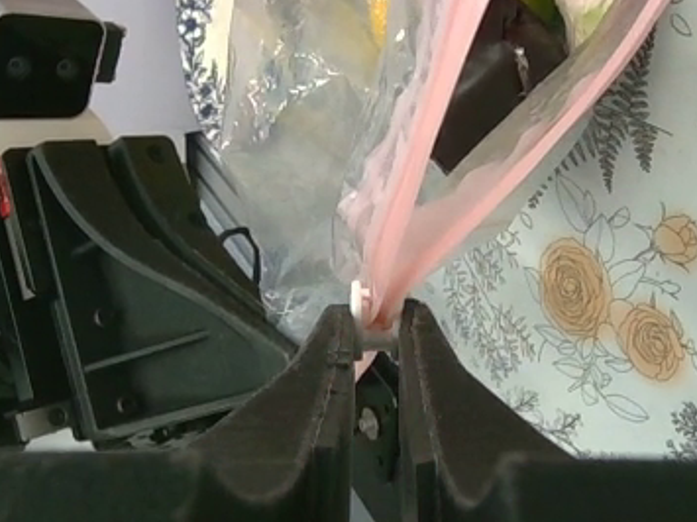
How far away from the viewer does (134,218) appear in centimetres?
24.6

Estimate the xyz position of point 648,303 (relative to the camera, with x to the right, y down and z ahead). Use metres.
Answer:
(0.104, 0.015, 0.262)

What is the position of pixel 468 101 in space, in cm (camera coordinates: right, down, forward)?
(3.5, -4.7, 22.3)

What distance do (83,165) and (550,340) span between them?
0.191 metres

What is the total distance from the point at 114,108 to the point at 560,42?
0.549m

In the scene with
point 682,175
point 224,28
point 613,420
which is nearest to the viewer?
point 682,175

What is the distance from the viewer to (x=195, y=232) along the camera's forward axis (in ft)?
0.843

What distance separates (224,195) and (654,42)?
473 mm

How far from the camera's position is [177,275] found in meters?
0.228

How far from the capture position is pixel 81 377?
23.7 cm

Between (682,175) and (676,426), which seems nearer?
(682,175)

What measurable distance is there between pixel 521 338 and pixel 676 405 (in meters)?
0.084

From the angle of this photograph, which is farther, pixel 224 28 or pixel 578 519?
pixel 224 28

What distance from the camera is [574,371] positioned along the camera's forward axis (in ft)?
0.996

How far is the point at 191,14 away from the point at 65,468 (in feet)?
2.153

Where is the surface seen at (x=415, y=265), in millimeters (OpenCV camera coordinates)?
(13, 1, 152)

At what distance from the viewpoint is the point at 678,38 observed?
9.15 inches

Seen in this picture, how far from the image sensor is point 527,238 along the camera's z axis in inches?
12.48

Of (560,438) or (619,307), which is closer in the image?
(560,438)

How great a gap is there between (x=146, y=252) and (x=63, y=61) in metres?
0.092

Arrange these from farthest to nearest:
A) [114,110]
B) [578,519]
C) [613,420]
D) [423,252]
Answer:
[114,110] → [613,420] → [423,252] → [578,519]

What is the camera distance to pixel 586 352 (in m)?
0.296

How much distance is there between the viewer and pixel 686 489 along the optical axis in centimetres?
3.3
